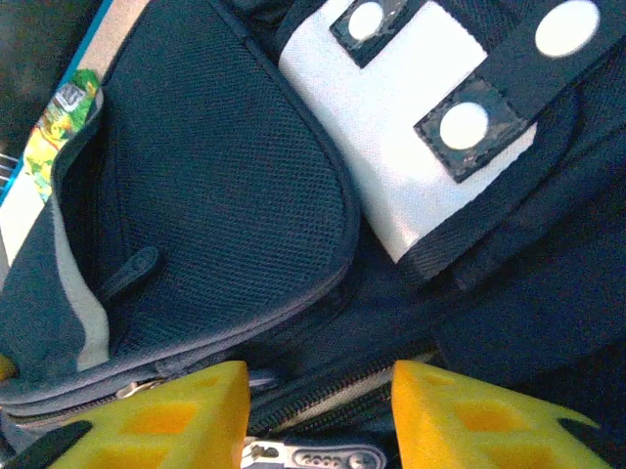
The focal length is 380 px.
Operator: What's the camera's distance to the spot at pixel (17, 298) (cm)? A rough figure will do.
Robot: 15 cm
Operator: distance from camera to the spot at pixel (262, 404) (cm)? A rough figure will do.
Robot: 12 cm
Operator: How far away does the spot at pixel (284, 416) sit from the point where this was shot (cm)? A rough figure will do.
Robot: 12 cm
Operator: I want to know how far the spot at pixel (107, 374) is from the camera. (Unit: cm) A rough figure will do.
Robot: 11 cm
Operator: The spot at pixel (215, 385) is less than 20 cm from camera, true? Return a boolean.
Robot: true
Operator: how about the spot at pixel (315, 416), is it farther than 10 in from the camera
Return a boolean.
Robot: false
